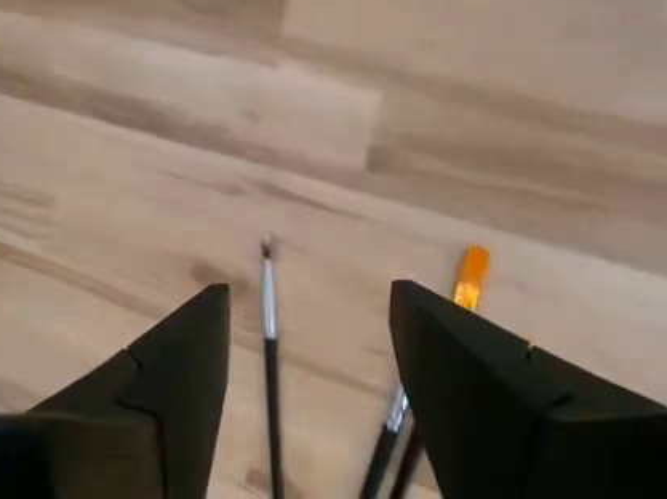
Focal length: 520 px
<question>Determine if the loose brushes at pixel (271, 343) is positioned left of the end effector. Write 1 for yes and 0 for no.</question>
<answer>1</answer>
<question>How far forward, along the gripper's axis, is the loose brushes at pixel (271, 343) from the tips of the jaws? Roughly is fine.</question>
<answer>About 13 cm along the axis.</answer>
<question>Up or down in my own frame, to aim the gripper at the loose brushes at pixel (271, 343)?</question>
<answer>It's down in the gripper's frame.</answer>
